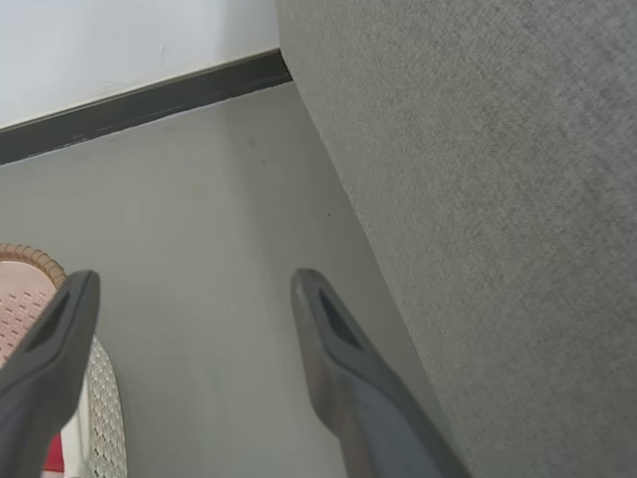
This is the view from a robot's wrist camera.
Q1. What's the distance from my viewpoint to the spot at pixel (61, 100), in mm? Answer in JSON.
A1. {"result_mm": 534}

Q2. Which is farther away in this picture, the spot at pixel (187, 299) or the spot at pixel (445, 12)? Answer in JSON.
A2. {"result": "spot at pixel (187, 299)"}

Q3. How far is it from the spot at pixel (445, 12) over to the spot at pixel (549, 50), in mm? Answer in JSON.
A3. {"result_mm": 53}

